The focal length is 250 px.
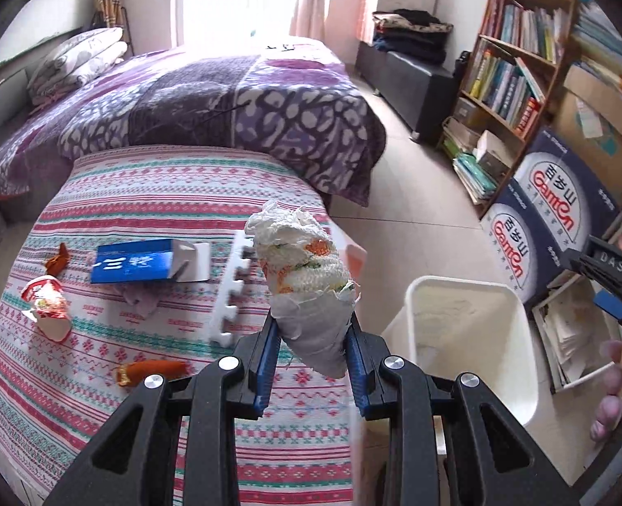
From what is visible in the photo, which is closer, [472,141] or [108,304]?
[108,304]

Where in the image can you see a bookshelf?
[509,76]

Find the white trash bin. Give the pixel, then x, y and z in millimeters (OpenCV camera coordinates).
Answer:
[472, 334], at (298, 150, 380)

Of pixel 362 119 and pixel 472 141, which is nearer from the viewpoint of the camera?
pixel 362 119

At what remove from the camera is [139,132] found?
41.5cm

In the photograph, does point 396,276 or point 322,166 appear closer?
point 322,166

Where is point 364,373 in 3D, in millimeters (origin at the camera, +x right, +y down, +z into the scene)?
(17, 38, 73)

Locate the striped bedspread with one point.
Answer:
[152,195]

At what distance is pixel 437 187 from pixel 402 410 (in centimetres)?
100.2

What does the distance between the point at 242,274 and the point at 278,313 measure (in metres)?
0.181

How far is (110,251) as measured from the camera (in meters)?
0.221

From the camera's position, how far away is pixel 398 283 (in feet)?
1.988

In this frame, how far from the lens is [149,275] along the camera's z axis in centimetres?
21.7

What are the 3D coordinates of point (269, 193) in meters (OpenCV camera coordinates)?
(-0.061, -0.088, 0.366)

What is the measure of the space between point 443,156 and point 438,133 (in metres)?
0.117

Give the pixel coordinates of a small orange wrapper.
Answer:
(152,371)

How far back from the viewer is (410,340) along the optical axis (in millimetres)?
248

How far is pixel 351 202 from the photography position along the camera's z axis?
0.763 metres

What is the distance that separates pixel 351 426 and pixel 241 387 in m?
0.180

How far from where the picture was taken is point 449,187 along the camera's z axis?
901 millimetres

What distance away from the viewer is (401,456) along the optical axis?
40 millimetres

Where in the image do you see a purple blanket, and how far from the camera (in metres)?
[218,101], 0.419 metres

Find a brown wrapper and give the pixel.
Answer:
(57, 258)
